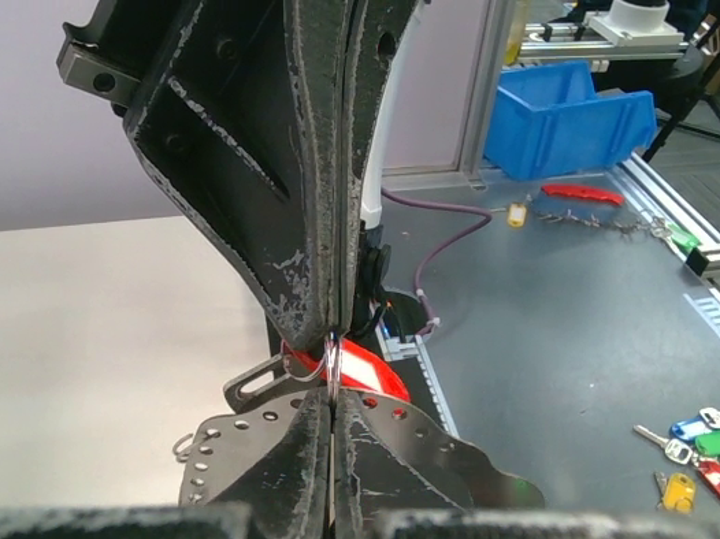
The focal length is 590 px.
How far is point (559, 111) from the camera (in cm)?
79.7
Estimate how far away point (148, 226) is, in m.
0.778
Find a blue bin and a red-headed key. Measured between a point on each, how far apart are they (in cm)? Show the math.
Blue bin: at (564, 130), depth ~ 82.6 cm
Red-headed key: at (713, 475), depth ~ 52.6 cm
Gap in the image plane ~ 41.3 cm
Depth gap = 82.6 - 52.6 = 30.0 cm
Straight-line distance = sqrt(gap in the image plane**2 + depth gap**2) = sqrt(41.3**2 + 30.0**2) = 51.0 cm
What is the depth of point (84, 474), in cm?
52.0
